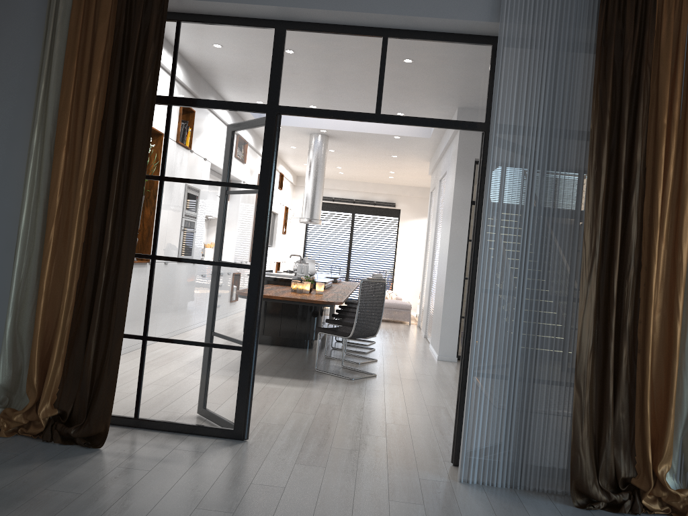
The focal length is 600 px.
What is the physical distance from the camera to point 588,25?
349 centimetres

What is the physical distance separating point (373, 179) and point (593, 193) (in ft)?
40.9

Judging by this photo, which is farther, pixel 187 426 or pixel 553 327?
pixel 187 426

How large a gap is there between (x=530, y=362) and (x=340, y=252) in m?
13.2

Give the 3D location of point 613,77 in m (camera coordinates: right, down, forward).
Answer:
(1.54, -0.94, 3.40)

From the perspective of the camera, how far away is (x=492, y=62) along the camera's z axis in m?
3.75

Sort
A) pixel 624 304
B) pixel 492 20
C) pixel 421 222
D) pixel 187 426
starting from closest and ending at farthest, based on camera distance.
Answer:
1. pixel 624 304
2. pixel 492 20
3. pixel 187 426
4. pixel 421 222

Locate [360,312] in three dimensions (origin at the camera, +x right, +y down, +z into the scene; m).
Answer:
(0.17, 0.71, 6.05)

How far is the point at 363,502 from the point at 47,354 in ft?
6.71

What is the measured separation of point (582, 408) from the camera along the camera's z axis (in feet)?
10.6

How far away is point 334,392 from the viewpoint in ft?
17.7

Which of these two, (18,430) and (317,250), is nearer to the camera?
(18,430)

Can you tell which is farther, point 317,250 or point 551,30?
point 317,250

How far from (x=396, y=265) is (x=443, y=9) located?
1287 cm

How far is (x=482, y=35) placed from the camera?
12.3ft

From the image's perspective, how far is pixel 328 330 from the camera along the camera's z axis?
621 cm

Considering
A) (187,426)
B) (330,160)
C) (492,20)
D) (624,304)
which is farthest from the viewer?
(330,160)

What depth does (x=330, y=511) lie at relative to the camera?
112 inches

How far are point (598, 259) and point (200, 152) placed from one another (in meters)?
2.50

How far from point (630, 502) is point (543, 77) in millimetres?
2413

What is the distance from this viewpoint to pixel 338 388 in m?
5.55

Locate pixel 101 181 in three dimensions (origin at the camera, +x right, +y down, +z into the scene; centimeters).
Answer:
(-145, -36, 355)

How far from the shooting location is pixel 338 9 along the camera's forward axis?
11.8 feet
